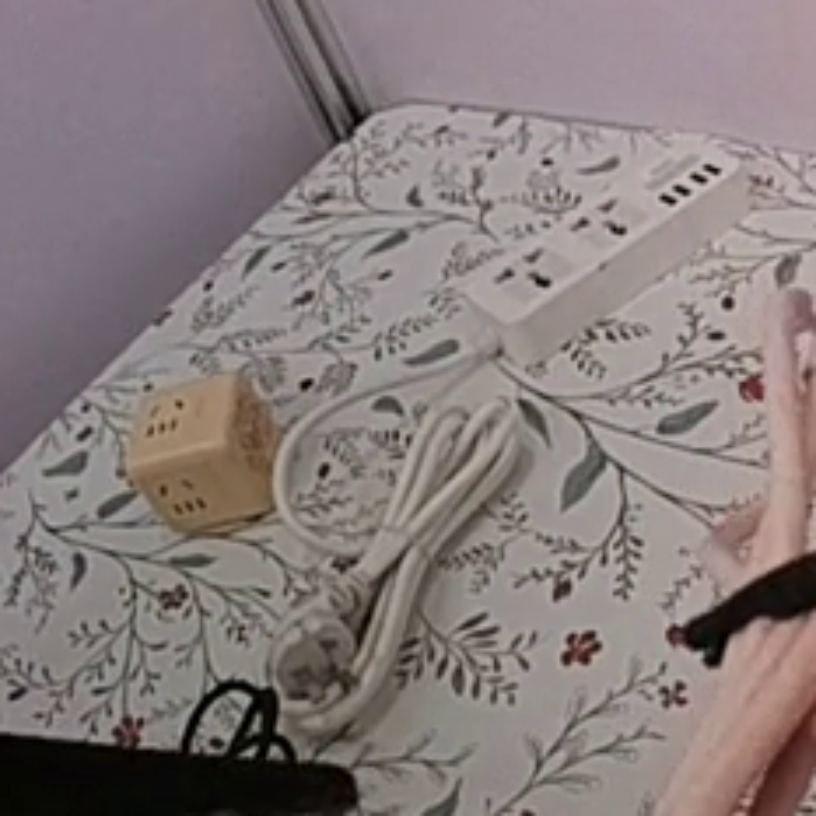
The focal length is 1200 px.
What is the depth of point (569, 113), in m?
0.73
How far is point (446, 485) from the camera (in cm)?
51.4
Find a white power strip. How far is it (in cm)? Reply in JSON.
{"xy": [611, 246], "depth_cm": 58.1}
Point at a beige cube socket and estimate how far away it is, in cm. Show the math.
Location: (201, 453)
Edge pixels: (201, 379), (201, 530)
Apparent size = 530 − 379 = 151 px
Actual size ≈ 7.4 cm
Distance from the camera = focal length × actual size ÷ apparent size = 1200 × 7.4 ÷ 151 = 58.8 cm
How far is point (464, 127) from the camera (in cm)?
77.0
